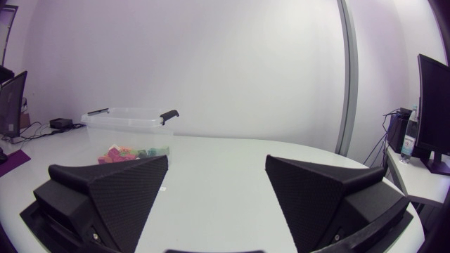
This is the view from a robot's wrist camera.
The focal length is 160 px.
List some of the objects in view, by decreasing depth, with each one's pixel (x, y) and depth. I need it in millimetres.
1. pink block: [113, 152]; 372 mm
2. clear plastic storage box: [116, 134]; 352 mm

